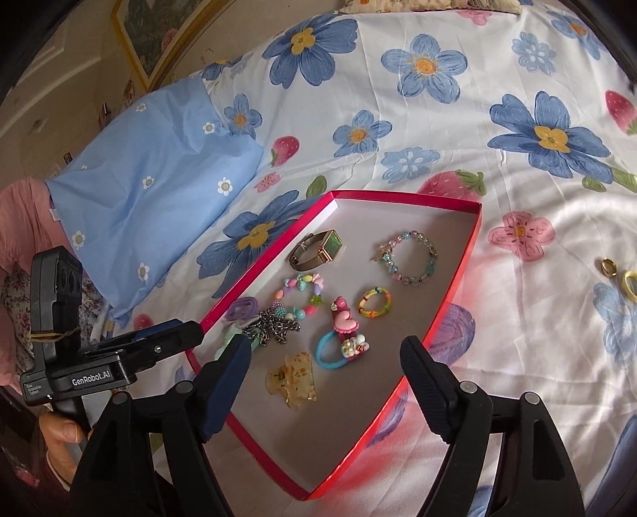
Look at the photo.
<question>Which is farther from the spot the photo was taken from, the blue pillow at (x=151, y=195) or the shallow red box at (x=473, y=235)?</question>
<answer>blue pillow</answer>
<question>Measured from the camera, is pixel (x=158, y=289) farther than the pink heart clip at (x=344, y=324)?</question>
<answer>yes</answer>
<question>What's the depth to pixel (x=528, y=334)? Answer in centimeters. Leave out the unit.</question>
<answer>13.2</answer>
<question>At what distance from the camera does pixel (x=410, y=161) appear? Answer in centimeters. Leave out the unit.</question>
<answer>39.8</answer>
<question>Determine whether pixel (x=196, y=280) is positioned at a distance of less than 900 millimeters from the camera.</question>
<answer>yes</answer>
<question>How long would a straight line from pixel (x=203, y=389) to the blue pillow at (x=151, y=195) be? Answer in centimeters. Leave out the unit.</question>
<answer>75.7</answer>
